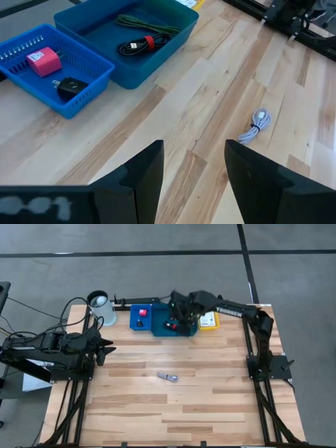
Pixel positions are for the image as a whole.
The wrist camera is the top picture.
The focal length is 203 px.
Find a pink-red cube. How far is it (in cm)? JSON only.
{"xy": [43, 61], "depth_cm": 32.8}
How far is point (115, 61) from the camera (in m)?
0.329
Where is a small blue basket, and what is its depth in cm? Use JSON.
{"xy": [90, 93], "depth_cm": 31.5}
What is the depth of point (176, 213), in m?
0.285
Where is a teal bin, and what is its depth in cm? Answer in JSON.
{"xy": [163, 53], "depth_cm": 39.3}
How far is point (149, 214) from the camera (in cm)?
7.3
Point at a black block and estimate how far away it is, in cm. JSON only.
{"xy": [71, 87], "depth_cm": 31.5}
